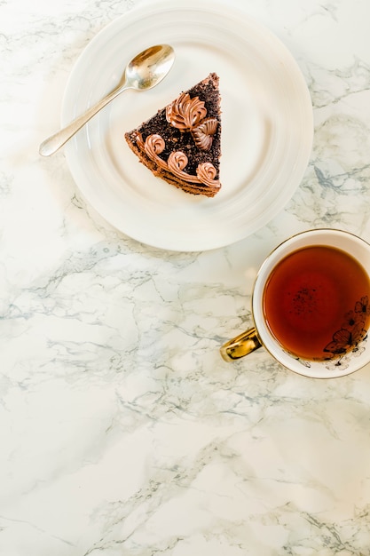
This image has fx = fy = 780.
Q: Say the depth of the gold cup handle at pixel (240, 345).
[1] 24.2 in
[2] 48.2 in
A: 1
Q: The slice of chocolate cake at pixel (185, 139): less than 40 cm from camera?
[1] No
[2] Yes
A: 1
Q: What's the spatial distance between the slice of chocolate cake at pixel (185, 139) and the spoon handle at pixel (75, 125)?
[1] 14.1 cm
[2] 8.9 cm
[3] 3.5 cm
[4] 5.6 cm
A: 2
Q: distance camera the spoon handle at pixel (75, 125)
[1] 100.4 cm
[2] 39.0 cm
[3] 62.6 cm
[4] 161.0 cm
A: 3
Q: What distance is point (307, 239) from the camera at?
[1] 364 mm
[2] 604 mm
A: 2
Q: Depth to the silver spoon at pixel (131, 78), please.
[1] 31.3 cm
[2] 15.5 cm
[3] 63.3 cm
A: 3
